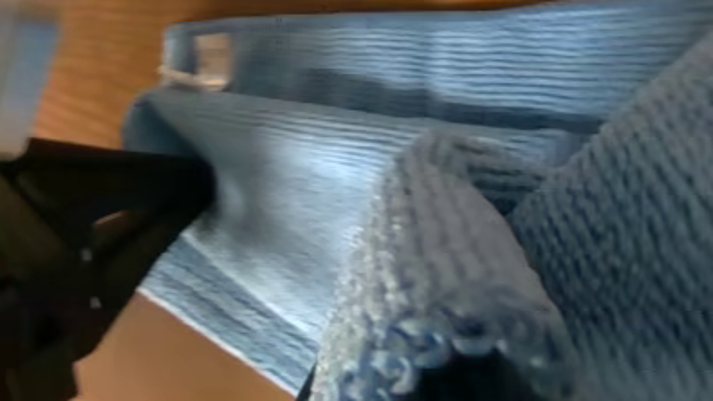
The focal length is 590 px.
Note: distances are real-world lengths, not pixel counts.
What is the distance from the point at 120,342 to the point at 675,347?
31.0cm

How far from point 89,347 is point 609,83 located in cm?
17.2

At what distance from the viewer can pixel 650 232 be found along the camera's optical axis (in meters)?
0.095

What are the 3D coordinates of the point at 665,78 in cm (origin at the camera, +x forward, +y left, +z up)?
(10.1, -5.4, 2.1)

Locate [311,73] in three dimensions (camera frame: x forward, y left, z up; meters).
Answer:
(0.186, 0.014, 0.041)

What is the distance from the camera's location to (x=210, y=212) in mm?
223

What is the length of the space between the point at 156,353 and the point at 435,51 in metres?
0.228

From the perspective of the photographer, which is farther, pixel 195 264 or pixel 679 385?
pixel 195 264

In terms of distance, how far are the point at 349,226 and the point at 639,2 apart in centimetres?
9.4

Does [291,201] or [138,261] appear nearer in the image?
[291,201]

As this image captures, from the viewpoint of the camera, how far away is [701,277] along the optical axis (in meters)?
0.092

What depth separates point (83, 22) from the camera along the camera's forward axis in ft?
1.032

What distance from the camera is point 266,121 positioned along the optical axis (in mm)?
185

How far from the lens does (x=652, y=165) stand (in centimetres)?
9.6

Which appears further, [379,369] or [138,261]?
[138,261]

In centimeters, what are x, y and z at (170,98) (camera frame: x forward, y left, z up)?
(21.8, 6.9, 3.8)

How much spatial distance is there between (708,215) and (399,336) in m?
0.056

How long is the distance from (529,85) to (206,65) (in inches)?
5.45

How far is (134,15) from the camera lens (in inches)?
10.70

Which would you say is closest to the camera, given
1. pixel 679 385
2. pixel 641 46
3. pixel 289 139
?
pixel 679 385

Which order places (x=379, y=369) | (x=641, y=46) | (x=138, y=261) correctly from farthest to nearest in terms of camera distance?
(x=138, y=261)
(x=641, y=46)
(x=379, y=369)

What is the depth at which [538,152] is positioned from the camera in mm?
131

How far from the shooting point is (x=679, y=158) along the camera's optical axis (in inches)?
3.71
